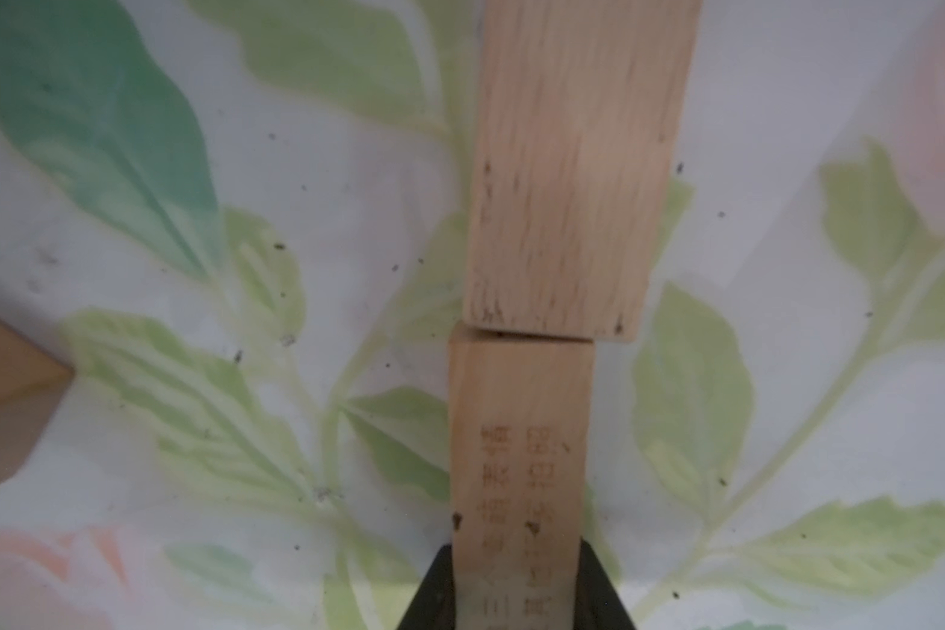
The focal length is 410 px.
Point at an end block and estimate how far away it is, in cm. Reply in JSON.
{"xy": [519, 465], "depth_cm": 7.2}
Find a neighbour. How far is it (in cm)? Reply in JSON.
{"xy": [572, 165], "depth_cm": 5.9}
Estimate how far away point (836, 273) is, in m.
0.08
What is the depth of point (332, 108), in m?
0.07
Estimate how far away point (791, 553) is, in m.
0.10
